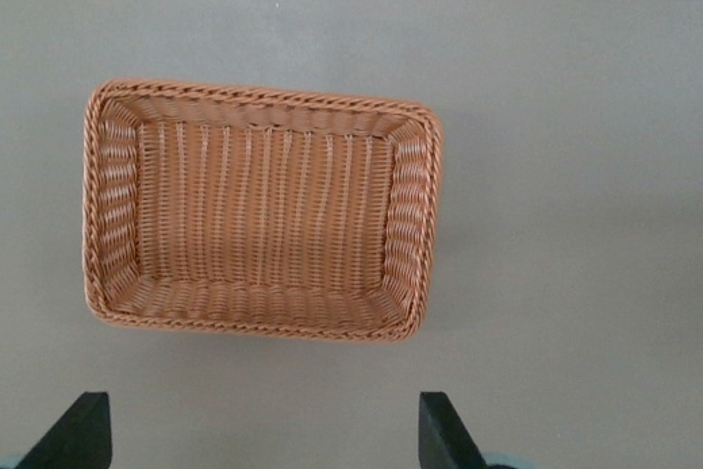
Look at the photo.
distance gripper fingertips→the yellow basket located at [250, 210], in inches? Roughly is fine.
=> 16 inches
